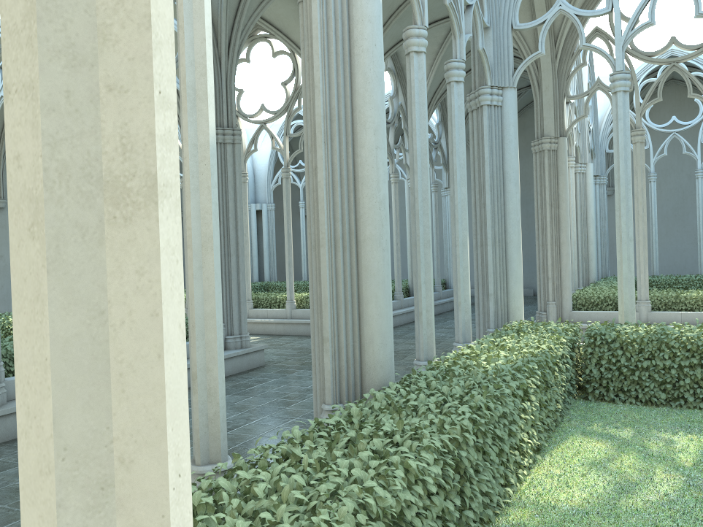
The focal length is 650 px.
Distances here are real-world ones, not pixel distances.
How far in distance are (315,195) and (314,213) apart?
5.2 inches

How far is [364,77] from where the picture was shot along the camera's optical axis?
15.3 ft

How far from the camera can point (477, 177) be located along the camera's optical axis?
8974 millimetres

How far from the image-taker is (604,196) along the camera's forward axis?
66.2ft

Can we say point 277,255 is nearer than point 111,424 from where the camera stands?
No

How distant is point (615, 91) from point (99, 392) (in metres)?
8.70

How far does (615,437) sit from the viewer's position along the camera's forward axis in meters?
6.04

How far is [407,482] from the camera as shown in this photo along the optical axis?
3047 millimetres

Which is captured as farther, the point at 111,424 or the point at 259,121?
the point at 259,121

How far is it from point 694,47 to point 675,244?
13.1 meters

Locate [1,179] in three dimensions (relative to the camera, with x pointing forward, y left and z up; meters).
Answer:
(20.73, 11.22, 2.68)

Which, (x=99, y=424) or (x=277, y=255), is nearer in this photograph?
(x=99, y=424)

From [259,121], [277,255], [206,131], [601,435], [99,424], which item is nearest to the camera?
[99,424]

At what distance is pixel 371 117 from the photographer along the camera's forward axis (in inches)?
184

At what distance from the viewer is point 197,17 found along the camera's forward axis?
3.34 meters

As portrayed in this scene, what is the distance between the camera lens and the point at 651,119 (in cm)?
2367

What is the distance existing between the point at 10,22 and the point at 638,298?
13202 mm

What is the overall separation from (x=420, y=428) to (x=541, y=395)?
2643 millimetres

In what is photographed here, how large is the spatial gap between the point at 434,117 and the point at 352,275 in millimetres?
19421

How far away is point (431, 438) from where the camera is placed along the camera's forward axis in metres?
3.44

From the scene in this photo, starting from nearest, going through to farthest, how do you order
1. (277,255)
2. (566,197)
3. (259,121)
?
(566,197) < (259,121) < (277,255)

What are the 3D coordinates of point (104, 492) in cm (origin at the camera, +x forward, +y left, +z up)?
(65, 25, -23)

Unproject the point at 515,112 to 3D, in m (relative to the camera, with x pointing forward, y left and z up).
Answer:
(8.81, -2.23, 2.05)
